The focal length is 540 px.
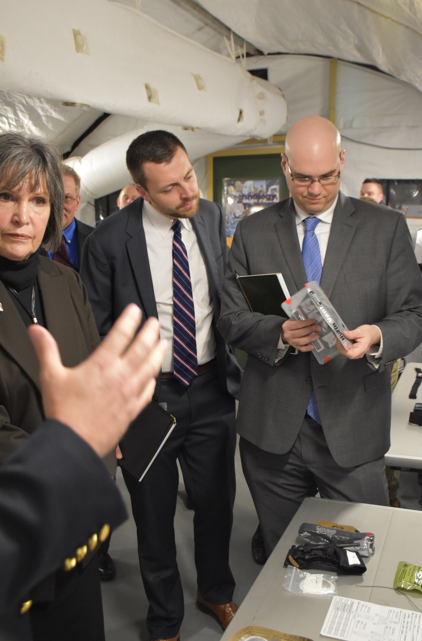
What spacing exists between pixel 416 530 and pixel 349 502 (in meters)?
0.25

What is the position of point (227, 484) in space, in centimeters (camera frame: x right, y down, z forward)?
(8, 78, 256)

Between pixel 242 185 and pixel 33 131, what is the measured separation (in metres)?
2.43

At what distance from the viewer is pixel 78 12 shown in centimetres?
269

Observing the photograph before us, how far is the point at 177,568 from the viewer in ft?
8.08

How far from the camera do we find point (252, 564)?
3052 millimetres

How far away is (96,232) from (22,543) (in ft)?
6.43

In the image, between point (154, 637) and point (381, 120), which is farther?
point (381, 120)

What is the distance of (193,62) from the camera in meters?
3.86

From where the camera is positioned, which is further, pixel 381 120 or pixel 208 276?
pixel 381 120

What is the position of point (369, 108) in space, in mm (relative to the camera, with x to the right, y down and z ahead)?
(1660, -2217, 5630)

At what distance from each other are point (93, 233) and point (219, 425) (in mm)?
1049

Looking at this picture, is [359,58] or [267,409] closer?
[267,409]

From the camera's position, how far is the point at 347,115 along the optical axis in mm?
5736

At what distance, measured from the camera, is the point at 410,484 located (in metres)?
3.83

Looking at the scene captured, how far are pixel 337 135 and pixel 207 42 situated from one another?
3.64 metres

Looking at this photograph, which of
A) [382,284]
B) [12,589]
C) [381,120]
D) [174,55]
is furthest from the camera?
[381,120]

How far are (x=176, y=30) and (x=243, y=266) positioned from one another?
3.50 metres

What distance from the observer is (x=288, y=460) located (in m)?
2.05

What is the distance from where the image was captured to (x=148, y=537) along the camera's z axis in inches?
94.6

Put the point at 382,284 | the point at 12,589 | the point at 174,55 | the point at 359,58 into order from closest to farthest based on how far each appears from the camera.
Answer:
the point at 12,589, the point at 382,284, the point at 174,55, the point at 359,58

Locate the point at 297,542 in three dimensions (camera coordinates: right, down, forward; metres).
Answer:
(0.26, 0.67, 1.63)

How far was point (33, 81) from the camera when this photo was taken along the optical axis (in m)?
2.53
